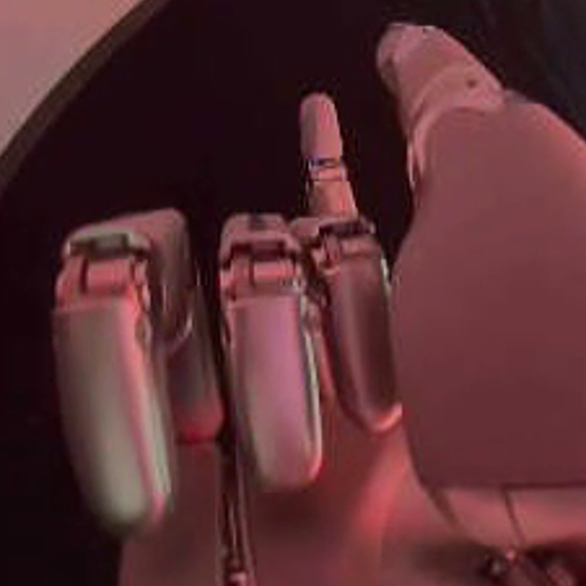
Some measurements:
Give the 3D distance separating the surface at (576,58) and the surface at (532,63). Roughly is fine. 0.25m
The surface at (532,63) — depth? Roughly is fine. 0.69m
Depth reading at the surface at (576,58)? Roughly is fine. 0.71m
